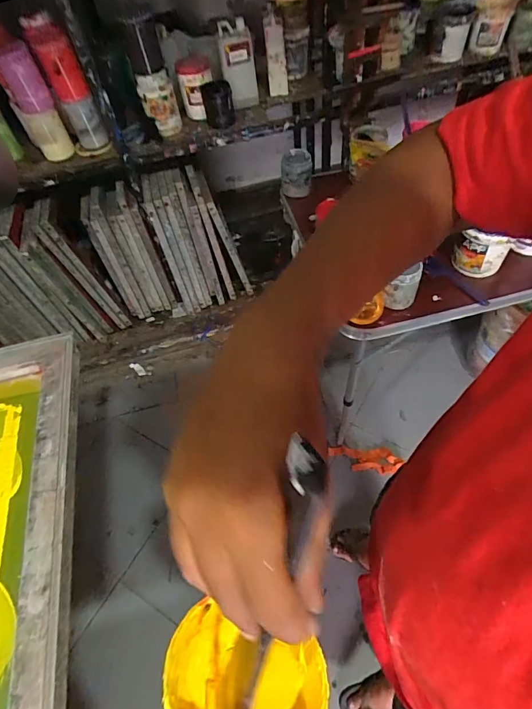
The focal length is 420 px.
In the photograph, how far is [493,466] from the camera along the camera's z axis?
25.0 centimetres

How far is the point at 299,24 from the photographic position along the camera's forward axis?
1066mm

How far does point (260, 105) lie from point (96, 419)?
4.336 feet

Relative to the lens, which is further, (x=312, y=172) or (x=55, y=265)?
(x=55, y=265)

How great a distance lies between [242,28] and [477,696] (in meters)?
1.38

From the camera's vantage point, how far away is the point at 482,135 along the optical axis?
258mm

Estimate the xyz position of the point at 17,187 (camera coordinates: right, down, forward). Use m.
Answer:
(-0.706, -0.476, 1.205)

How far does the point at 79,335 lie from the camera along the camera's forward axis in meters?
1.59

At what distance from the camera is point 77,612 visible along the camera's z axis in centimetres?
124.2

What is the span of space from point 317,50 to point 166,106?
49.3 cm

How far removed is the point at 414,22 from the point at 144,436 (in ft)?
5.13

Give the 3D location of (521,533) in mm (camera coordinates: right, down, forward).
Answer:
(136, 95, 217)

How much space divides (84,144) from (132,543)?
1.24m

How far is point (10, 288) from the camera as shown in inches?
53.74

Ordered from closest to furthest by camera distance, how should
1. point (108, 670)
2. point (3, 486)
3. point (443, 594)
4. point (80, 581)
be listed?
point (443, 594)
point (3, 486)
point (108, 670)
point (80, 581)

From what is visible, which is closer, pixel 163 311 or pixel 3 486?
pixel 3 486

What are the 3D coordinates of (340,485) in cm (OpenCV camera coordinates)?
(24.2, 42.4, 134.3)

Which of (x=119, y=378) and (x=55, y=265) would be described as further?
(x=119, y=378)

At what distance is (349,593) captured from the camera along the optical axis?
46.37 inches

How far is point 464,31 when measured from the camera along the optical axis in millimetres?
1171

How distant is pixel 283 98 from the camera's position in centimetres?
127.5

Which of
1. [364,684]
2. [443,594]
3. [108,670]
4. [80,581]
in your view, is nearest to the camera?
[443,594]

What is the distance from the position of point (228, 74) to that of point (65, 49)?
16.09 inches
